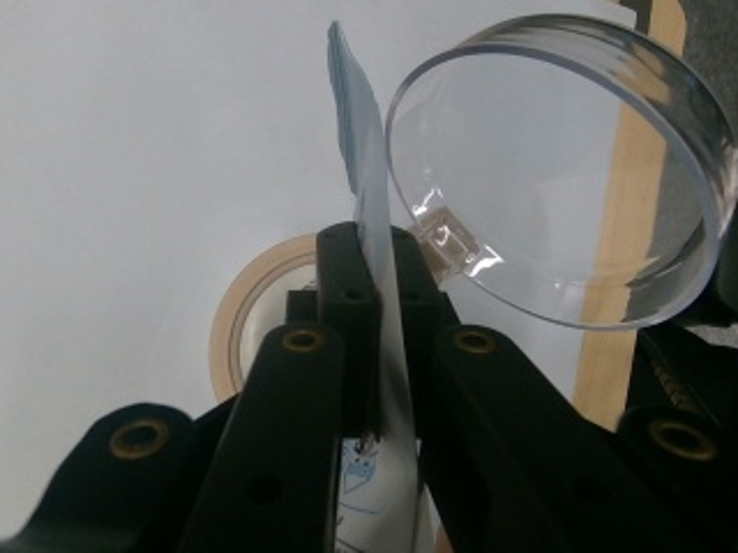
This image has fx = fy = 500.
What depth would a depth sensor at the camera report for the pale worktop at 49,173 in centimeters? Reply in plain English. Answer N/A if you can't see it.
23.7 cm, roughly.
